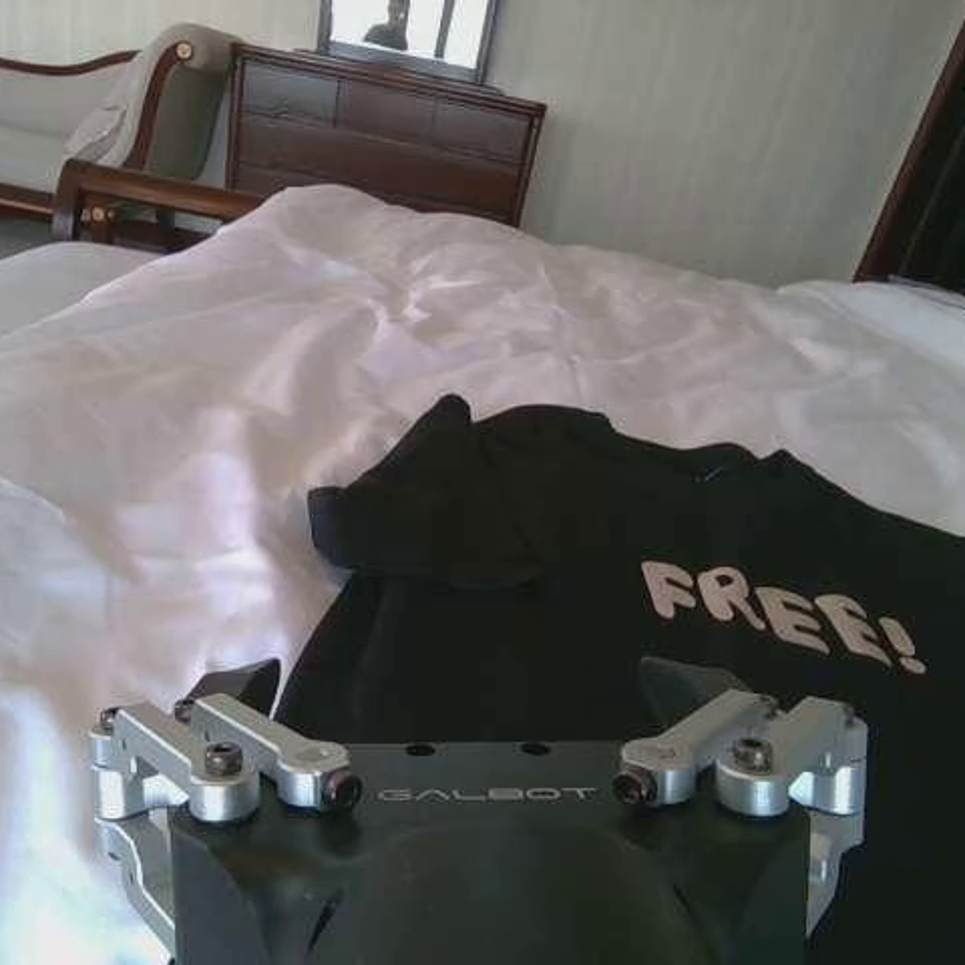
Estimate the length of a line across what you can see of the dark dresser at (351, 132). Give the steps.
True span ≈ 112.1 cm
Opposite edges: (231, 117), (532, 155)
Span in the image = sqrt((532 - 231)^2 + (155 - 117)^2) = 303 px
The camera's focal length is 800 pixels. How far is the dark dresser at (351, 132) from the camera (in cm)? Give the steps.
Depth = focal length * true span / span in the image = 800 * 112.1 / 303 = 296.0 cm
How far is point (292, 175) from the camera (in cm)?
299.2
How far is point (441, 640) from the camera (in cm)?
37.8
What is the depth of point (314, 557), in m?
0.417
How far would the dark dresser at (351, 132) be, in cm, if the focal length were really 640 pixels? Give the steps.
Depth = focal length * true span / span in the image = 640 * 112.1 / 303 = 236.8 cm
